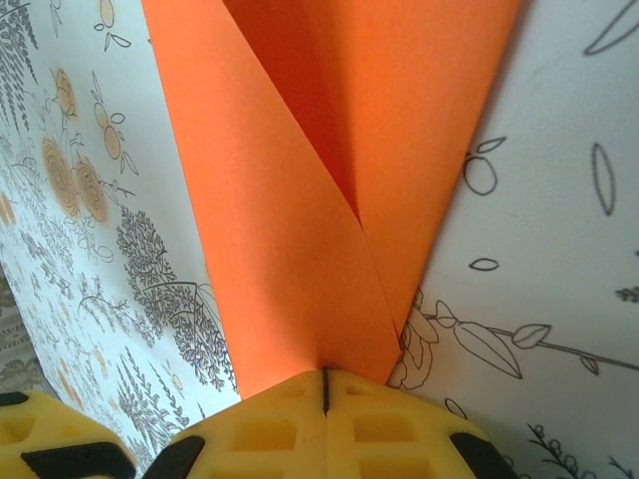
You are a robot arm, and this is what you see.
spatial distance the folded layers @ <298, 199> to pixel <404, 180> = 2 centimeters
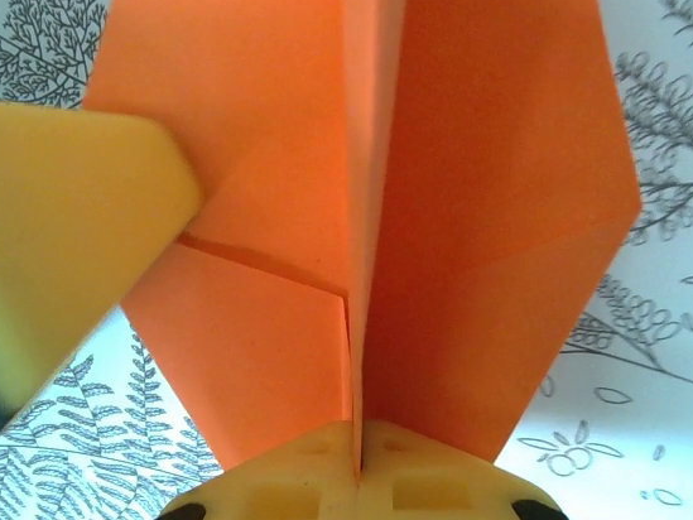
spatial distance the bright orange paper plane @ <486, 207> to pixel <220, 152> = 6 centimeters
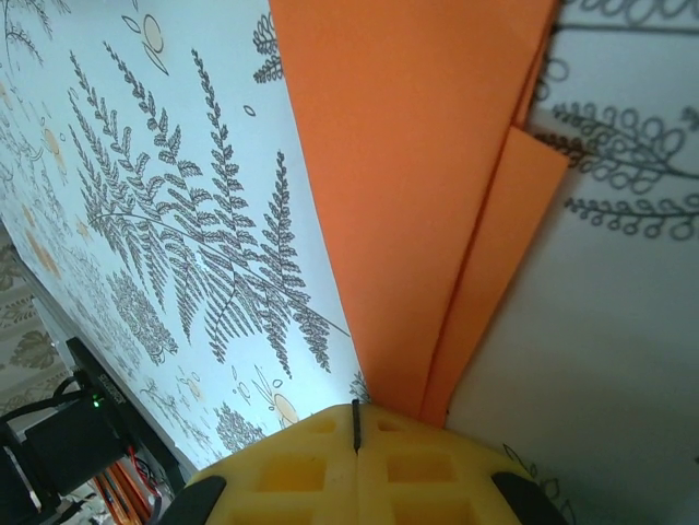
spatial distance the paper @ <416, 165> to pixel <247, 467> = 5 centimeters
